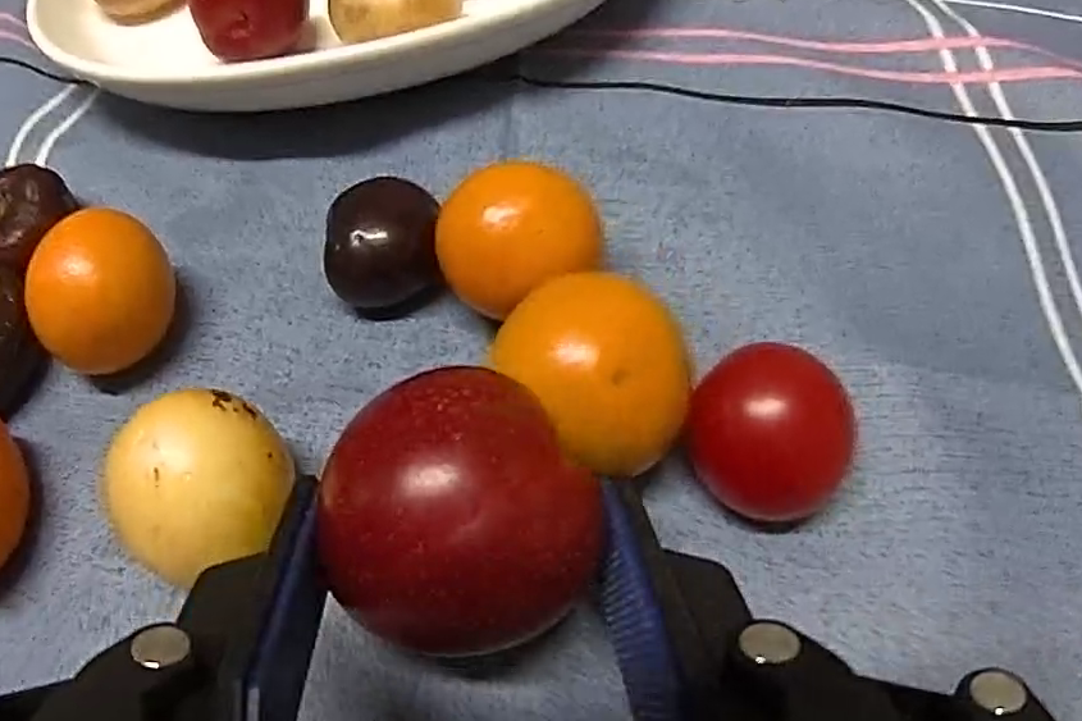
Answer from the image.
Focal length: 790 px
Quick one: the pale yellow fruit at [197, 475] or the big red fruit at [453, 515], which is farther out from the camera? pale yellow fruit
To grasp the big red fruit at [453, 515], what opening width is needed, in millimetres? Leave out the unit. 38
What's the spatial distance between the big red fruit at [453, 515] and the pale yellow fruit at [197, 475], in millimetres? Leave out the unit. 49
